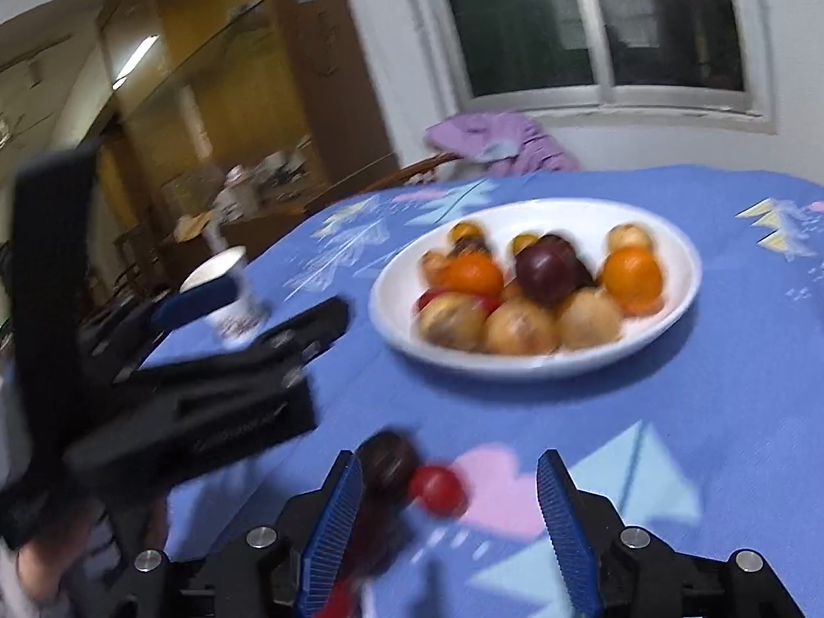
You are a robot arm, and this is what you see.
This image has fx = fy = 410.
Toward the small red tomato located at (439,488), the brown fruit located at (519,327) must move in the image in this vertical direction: down.
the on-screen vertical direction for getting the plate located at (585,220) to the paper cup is down
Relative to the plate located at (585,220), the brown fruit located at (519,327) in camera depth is closer.
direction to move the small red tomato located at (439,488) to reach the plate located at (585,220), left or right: right
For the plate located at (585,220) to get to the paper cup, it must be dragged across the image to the left.
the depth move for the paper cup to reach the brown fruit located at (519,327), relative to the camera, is closer
